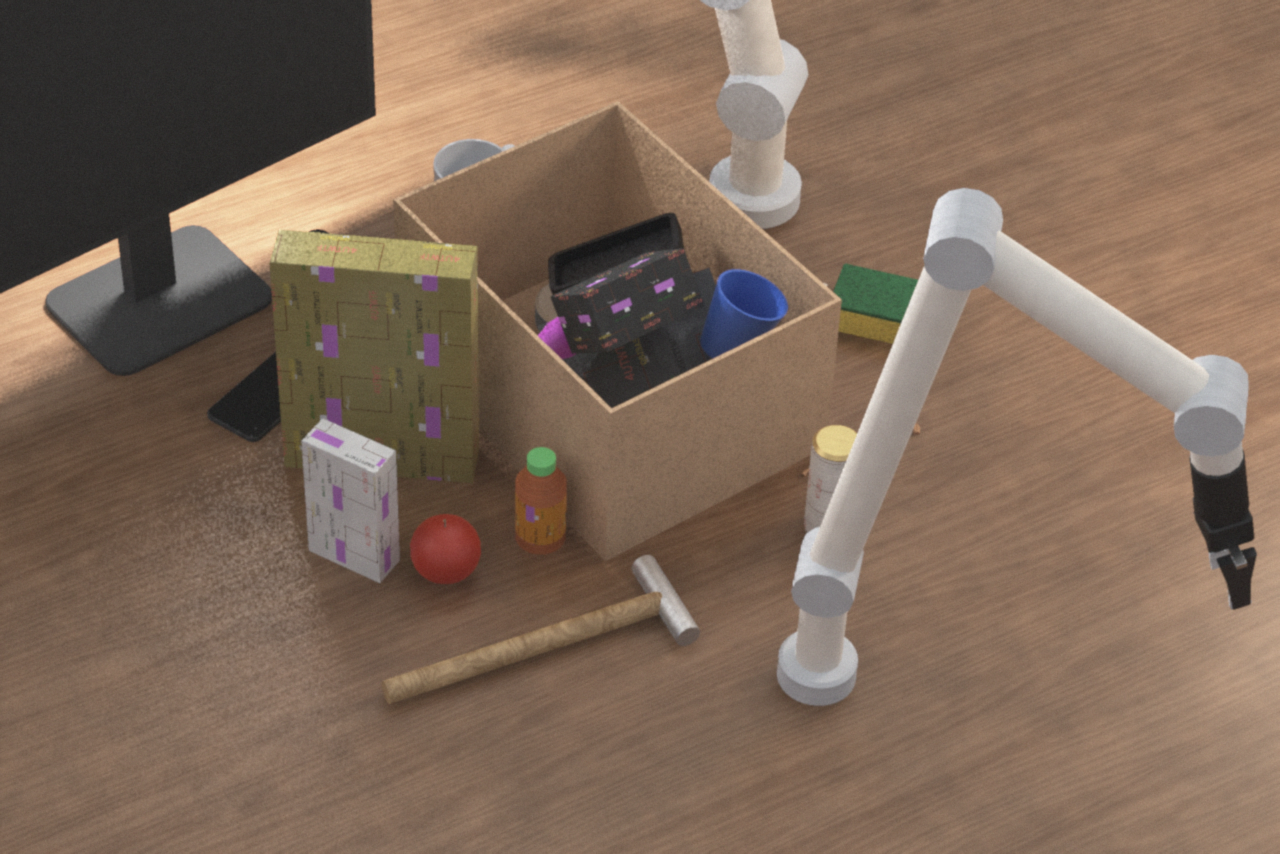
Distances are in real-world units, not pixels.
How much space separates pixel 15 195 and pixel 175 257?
0.321 m

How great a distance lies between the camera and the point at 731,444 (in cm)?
325.8

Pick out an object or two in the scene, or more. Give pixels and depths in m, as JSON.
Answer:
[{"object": "hammer", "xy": [557, 635], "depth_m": 3.138}]

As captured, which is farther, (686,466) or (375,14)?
(375,14)

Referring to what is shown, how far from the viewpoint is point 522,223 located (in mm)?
3462

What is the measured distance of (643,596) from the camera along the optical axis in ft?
10.425

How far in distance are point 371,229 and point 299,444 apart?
1.315ft

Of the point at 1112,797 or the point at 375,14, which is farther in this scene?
the point at 375,14

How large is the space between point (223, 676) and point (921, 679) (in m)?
0.713

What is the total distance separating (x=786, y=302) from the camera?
3251mm

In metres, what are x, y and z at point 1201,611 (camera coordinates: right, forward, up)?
(0.590, 3.220, -0.194)

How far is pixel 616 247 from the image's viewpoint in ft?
11.089

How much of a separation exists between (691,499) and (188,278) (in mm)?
674

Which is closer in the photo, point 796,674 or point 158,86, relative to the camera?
point 796,674

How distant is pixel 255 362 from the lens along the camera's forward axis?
3.443 meters

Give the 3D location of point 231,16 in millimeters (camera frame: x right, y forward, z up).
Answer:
(-442, 3315, 444)

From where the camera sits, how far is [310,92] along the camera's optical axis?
11.371 ft

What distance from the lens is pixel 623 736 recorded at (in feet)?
10.092
